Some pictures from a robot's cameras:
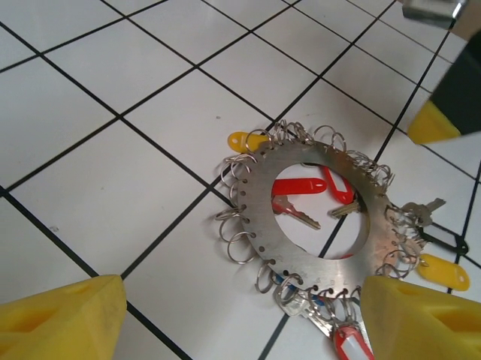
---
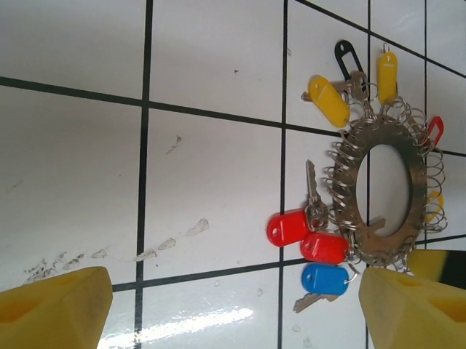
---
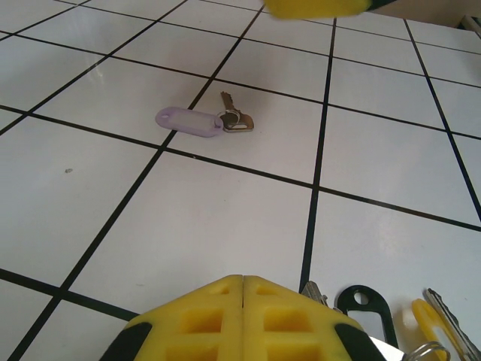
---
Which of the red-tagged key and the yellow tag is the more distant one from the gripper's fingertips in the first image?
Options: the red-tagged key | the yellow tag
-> the yellow tag
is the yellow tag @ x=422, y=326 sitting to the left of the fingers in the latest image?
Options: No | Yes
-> No
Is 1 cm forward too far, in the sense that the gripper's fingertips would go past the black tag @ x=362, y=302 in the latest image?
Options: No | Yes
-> No
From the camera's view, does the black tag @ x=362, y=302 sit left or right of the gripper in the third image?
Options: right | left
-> right
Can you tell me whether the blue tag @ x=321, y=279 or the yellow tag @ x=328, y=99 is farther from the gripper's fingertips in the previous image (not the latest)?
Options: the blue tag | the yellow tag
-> the yellow tag
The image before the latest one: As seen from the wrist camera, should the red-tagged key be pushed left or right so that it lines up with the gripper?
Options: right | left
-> left
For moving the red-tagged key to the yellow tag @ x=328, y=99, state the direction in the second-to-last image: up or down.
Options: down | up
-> up
